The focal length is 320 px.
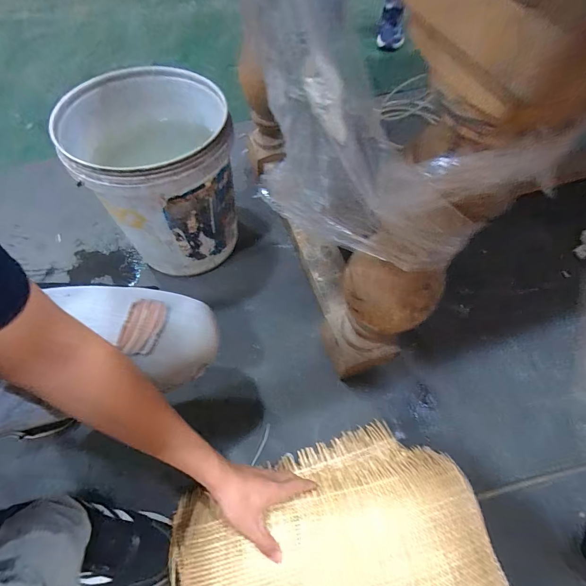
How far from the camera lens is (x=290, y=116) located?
1.037 feet

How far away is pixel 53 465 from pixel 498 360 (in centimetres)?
94.0

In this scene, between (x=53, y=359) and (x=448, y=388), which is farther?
(x=448, y=388)

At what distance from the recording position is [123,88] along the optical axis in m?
0.685

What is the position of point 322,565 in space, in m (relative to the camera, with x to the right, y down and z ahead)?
(0.039, 0.360, 0.427)

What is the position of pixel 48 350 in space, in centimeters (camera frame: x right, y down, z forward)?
(-24.1, 5.7, 32.0)

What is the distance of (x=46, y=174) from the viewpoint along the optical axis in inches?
42.63

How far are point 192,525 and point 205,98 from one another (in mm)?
758

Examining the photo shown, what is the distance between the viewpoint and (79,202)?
1077mm

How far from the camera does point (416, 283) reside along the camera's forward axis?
1.295 ft

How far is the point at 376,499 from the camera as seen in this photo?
1.575 ft

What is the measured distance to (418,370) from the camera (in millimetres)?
715

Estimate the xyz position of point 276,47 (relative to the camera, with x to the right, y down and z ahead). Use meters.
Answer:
(-0.014, -0.200, 0.264)

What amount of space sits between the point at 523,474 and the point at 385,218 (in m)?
0.631

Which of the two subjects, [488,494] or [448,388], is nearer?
[488,494]

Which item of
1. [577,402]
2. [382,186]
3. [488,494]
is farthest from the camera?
[577,402]

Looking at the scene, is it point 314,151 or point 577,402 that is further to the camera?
point 577,402

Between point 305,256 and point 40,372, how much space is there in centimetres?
57.2

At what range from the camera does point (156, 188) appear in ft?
1.781

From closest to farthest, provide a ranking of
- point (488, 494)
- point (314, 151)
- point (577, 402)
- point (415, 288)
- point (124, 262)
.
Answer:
point (314, 151) < point (415, 288) < point (488, 494) < point (577, 402) < point (124, 262)

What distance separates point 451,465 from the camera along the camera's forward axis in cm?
52.6

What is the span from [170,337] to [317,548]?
350 mm

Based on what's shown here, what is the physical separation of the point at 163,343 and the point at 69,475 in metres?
0.392
